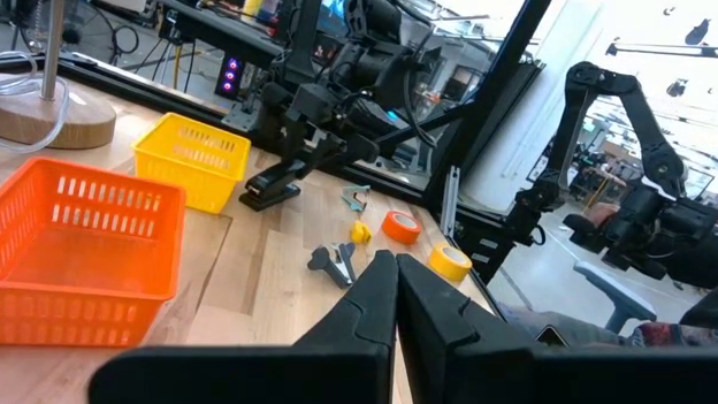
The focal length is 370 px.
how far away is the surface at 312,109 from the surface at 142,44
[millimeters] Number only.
3466
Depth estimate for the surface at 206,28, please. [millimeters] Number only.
1082
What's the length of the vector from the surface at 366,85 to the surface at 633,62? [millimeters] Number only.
3773
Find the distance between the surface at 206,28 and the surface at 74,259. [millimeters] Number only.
987
